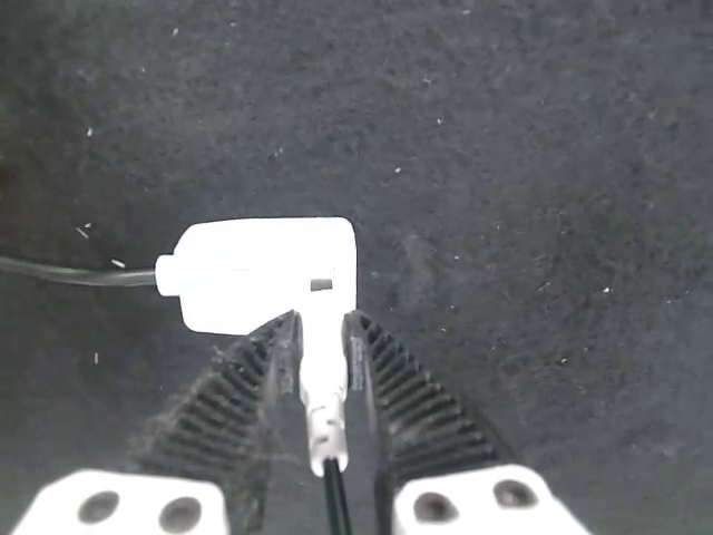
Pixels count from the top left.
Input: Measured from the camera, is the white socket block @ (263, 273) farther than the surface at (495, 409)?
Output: No.
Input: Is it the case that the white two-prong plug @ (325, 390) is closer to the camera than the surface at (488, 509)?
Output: No.
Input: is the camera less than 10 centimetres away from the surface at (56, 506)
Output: Yes.
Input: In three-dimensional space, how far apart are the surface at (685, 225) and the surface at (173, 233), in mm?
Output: 143 millimetres
